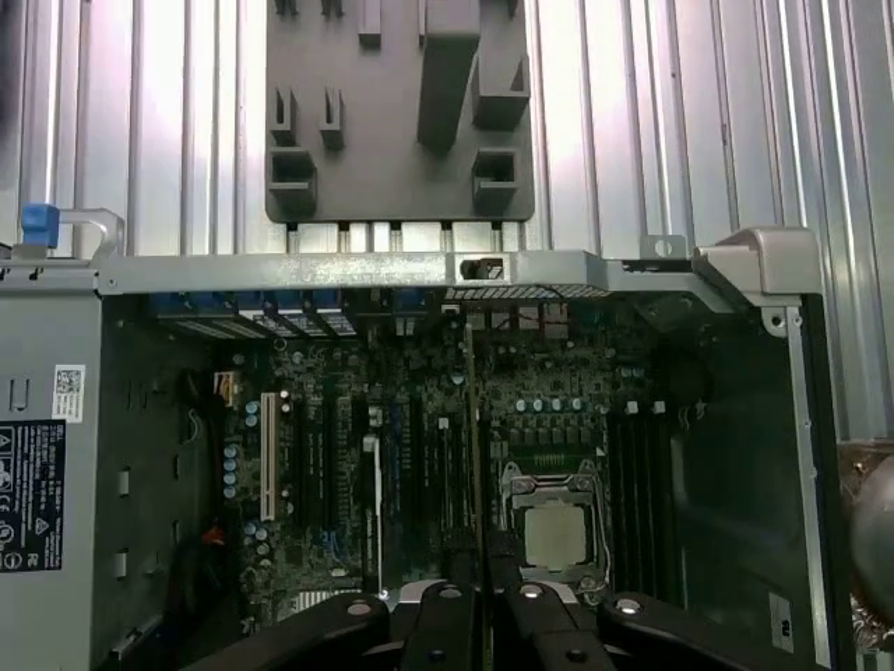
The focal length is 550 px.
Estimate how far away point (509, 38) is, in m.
0.448
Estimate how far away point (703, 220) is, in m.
0.451
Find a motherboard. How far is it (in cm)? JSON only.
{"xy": [349, 482], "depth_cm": 38.8}
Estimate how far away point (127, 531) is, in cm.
26.8
